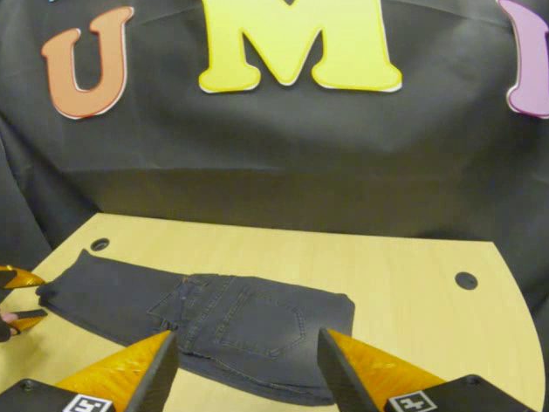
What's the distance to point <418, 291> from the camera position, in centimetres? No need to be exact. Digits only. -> 47
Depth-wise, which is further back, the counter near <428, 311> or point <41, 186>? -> point <41, 186>
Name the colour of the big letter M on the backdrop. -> Yellow
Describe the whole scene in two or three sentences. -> A pair of dark jeans lies folded on a light wood-coloured table with round black inserts in its top. Behind it hangs a dark backdrop decorated with large colourful letters. Gripper fingers with orange-yellow inner surfaces reach in from the bottom of the view, and part of another similar gripper shows at the left edge.
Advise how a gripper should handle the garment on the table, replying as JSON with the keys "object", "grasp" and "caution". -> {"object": "folded trousers", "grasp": "pinch an edge or corner of the fabric between the fingers", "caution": "lift slowly so the layers don't slip or bunch up"}
